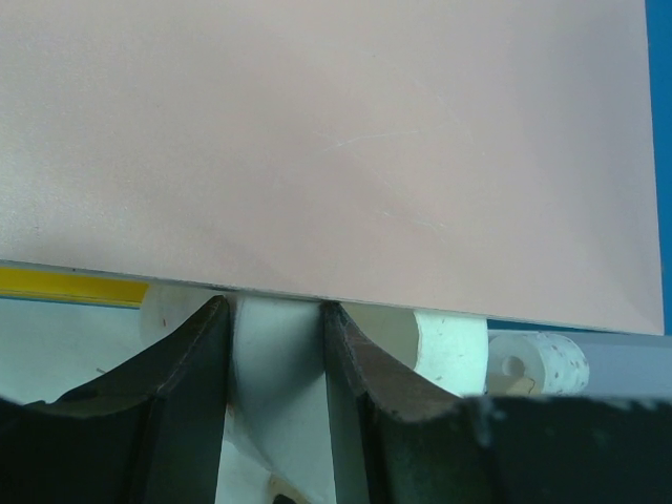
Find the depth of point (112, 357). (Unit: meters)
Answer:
0.451 m.
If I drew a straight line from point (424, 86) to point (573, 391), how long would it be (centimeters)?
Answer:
75.1 cm.
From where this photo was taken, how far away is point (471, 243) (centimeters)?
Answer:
16.6 cm.
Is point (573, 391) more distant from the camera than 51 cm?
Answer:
Yes.
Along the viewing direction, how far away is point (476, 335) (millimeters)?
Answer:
173 mm.
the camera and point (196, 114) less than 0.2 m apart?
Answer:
Yes.
